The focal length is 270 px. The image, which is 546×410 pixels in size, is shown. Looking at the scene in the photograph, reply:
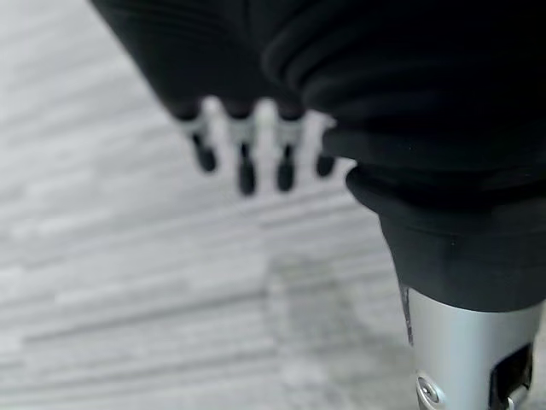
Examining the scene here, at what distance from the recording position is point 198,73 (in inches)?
3.74

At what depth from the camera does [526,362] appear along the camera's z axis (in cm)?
12.5

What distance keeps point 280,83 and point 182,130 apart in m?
0.076

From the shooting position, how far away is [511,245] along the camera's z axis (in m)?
0.086

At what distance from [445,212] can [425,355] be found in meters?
0.081

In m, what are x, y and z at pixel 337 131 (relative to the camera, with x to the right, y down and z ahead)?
(0.017, -0.025, 0.076)

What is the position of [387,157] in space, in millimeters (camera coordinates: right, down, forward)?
(28, -16, 68)

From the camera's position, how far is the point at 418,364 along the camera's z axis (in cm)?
14.4

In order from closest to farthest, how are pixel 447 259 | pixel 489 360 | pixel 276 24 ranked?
pixel 276 24 < pixel 447 259 < pixel 489 360

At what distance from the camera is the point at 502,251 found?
0.276 ft

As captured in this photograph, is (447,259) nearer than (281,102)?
Yes

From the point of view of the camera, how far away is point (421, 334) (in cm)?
11.1

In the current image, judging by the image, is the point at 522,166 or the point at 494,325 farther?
the point at 494,325

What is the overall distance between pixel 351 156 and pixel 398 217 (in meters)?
0.025

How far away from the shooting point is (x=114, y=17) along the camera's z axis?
0.078 metres

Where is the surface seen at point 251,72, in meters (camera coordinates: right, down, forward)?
(-0.010, -0.052, 0.095)

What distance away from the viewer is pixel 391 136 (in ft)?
0.216

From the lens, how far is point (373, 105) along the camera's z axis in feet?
0.213

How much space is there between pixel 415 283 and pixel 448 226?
31 mm

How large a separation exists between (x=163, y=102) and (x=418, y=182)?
99mm

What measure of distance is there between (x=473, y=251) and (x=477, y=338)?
4.2 cm

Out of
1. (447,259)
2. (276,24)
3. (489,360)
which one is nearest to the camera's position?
(276,24)

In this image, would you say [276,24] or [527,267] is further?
[527,267]
